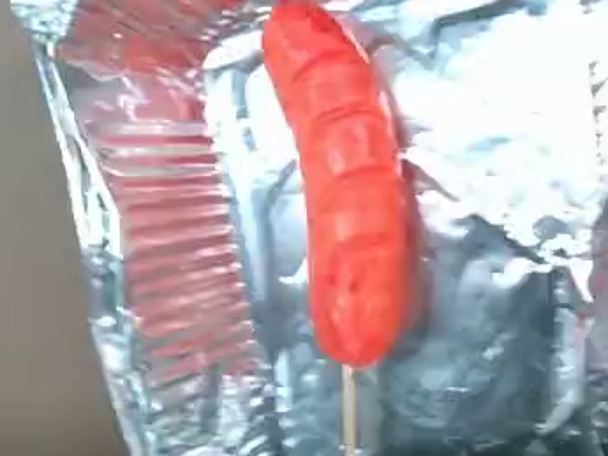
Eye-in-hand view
### Order pixel (182, 439) and pixel (2, 78) by distance to the camera: which is closest? Reply in plain English.
Closer: pixel (182, 439)

### What's the camera's distance to pixel (453, 331)? Reply in plain English.
Close to 20.1 cm.

### How far into the scene is the sausage near (355, 217), counting from the camera? Reply in plain English.
Approximately 19.5 cm.

### If I'm looking through this camera, how far away is pixel (557, 208)? Reply in plain English.
Close to 19.0 cm.

### Depth of pixel (214, 106) from the viewer? Reply in plain English.
It's about 21.1 cm away.

### How far is pixel (215, 57) from where the picture was taken? Reply in plain English.
I'd estimate 20.8 cm.

### what depth is pixel (330, 312) at
Reply in plain English.
It's roughly 19.3 cm from the lens.

### what is distance between the sausage near (355, 217) and pixel (215, 57)
Reply in plain English.
6.1 cm

